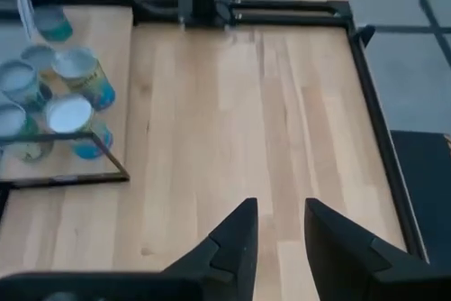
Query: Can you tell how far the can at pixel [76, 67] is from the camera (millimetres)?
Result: 471 mm
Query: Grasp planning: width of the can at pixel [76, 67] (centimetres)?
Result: 6.0 cm
